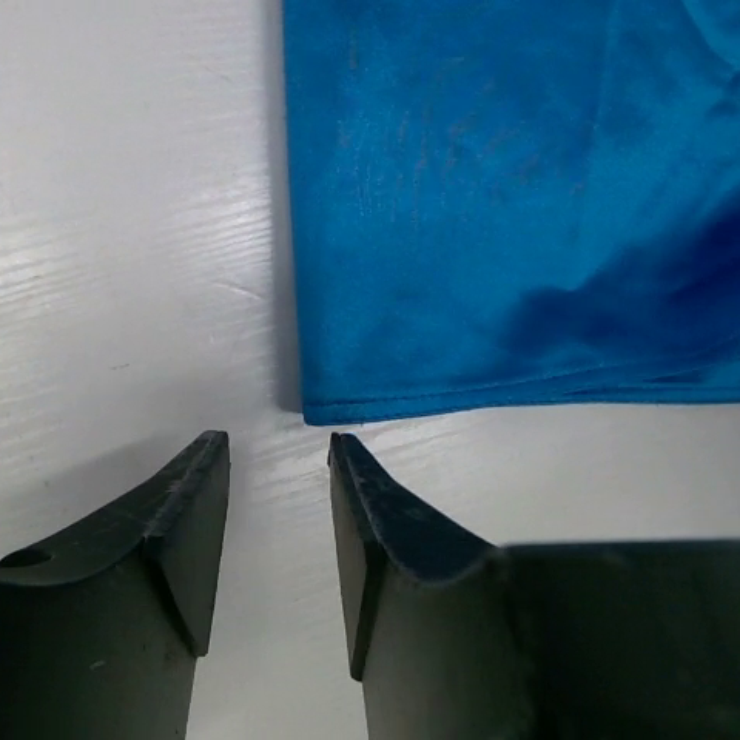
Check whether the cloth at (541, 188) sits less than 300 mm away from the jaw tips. yes
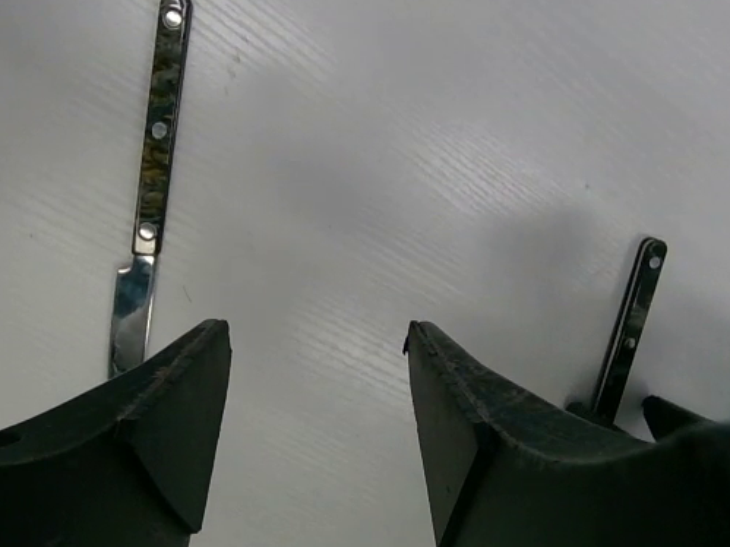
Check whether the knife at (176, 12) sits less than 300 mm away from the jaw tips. yes
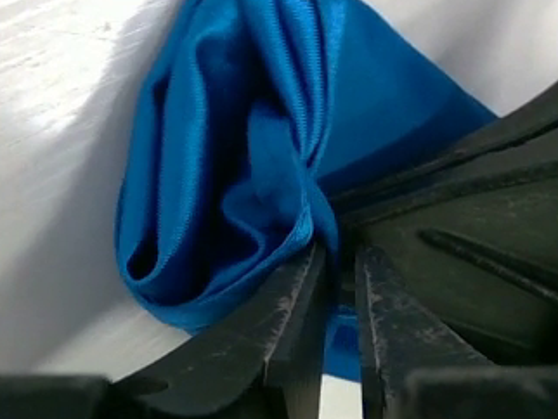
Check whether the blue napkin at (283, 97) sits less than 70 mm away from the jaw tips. yes
